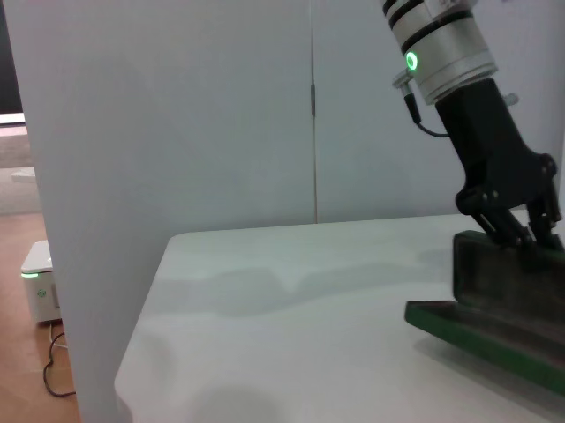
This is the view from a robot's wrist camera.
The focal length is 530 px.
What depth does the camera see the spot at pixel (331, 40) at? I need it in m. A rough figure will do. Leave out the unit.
0.71
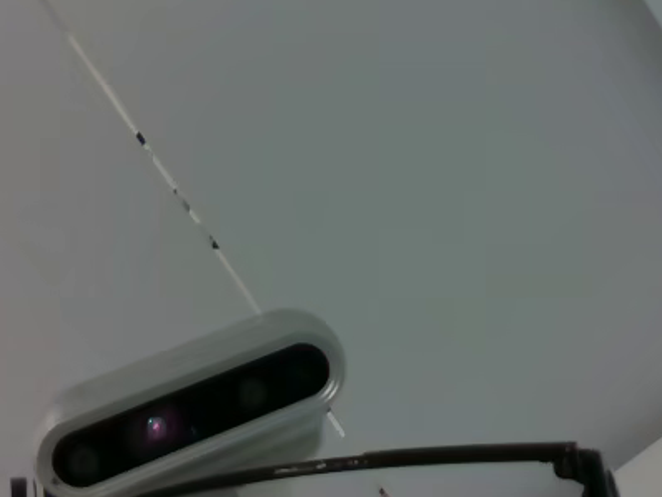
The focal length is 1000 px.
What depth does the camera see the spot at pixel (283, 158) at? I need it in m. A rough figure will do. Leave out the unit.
0.69
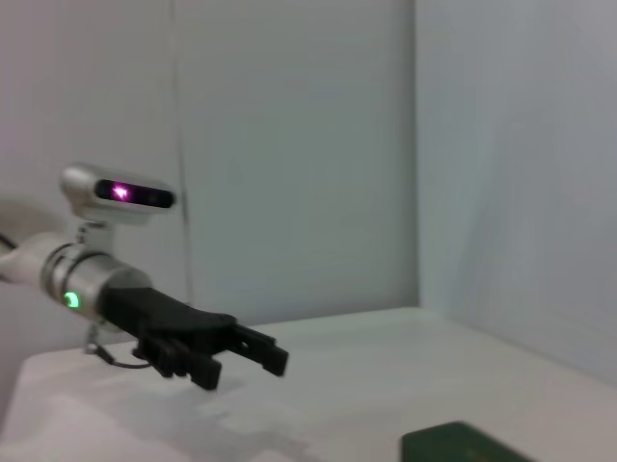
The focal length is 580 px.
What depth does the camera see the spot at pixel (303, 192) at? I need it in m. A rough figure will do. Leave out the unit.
0.86
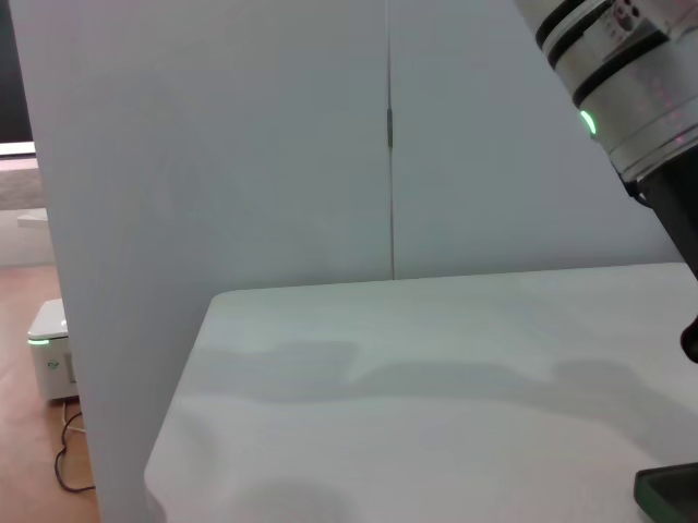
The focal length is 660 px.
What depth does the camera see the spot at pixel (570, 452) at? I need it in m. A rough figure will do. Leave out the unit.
0.43
